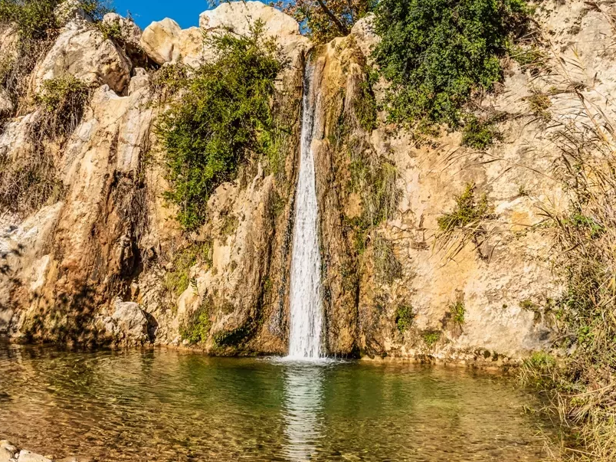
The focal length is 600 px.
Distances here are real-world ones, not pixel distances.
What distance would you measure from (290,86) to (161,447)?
11107 mm

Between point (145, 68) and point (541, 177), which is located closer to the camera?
point (541, 177)

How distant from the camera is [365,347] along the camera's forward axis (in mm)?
13950

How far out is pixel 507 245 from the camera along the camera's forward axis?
13.5 m

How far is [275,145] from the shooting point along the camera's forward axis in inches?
603

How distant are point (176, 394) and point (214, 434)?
2.18 metres

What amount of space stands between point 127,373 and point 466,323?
7.28 metres

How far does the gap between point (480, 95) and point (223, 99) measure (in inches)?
269

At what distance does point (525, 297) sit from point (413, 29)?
7.37 metres

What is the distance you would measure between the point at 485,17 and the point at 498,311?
7.55 m

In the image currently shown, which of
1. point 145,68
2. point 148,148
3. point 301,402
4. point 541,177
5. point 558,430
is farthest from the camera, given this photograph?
point 145,68

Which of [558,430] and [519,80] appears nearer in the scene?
[558,430]

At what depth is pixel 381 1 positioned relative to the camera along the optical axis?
16.1 meters

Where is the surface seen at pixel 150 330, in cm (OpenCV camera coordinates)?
(-402, 254, 1521)

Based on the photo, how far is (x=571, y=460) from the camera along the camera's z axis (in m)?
6.44

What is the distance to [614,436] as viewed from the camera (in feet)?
18.0

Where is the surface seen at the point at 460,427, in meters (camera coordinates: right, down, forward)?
(2.02, 2.59, 7.91)

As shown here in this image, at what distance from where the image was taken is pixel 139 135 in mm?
16704

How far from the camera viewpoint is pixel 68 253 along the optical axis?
1512 centimetres

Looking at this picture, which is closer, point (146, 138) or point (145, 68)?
point (146, 138)

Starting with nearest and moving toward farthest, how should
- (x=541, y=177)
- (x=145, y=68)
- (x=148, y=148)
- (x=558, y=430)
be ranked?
(x=558, y=430)
(x=541, y=177)
(x=148, y=148)
(x=145, y=68)

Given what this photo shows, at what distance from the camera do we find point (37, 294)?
15.0 metres

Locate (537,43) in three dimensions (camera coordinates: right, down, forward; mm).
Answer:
(5987, -4899, 15668)
